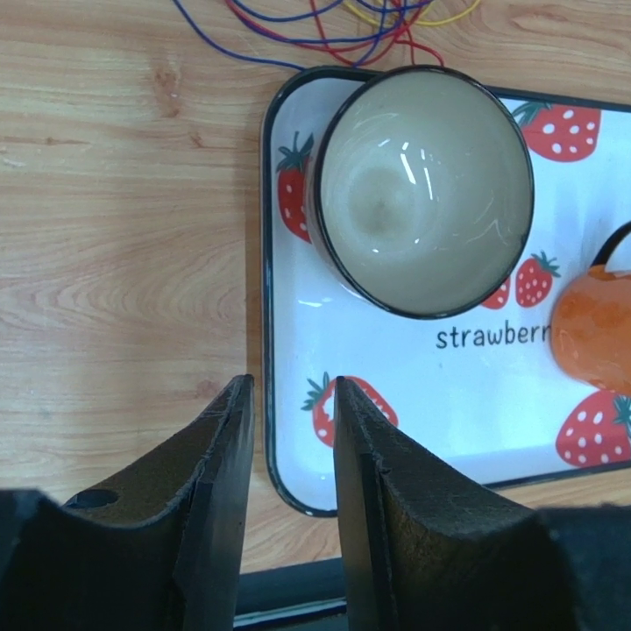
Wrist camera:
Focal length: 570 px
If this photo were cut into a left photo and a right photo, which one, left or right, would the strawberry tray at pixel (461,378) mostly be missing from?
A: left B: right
A
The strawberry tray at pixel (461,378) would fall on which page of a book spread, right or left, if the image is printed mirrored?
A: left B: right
A
